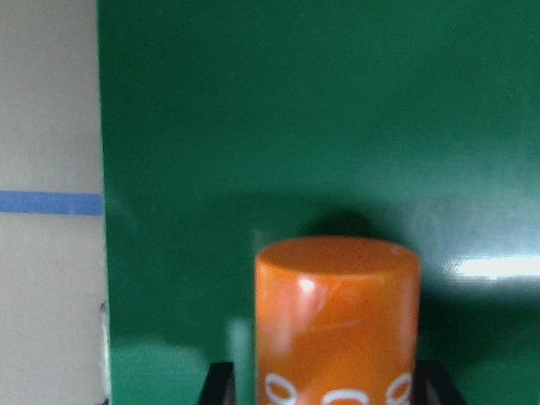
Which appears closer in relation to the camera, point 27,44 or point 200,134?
point 200,134

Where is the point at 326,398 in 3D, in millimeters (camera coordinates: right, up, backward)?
(15, -52, -131)

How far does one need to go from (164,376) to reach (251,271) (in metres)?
0.046

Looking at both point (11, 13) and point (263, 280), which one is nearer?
point (263, 280)

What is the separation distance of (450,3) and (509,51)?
0.91 inches

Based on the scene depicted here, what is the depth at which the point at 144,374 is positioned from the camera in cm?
16.4

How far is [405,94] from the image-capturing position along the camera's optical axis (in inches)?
5.80

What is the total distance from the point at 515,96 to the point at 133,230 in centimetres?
12.4

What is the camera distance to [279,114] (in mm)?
148

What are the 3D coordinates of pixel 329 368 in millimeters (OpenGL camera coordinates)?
(16, -44, -130)

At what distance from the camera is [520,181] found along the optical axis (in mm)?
152

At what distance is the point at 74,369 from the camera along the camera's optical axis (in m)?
0.246

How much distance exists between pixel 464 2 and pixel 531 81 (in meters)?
0.032

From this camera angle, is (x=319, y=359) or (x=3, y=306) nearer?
(x=319, y=359)

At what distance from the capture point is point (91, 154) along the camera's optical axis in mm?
226

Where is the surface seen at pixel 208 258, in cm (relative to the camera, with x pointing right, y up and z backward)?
(-1.9, -1.8, -15.7)

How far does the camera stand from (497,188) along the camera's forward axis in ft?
0.502

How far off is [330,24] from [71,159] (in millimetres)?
139

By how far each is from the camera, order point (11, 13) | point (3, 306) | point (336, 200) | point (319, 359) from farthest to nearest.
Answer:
point (3, 306), point (11, 13), point (336, 200), point (319, 359)

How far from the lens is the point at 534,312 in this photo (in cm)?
16.1

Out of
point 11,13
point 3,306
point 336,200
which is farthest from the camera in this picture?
point 3,306

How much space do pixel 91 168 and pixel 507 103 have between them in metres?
0.173

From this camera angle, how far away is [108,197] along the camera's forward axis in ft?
0.498
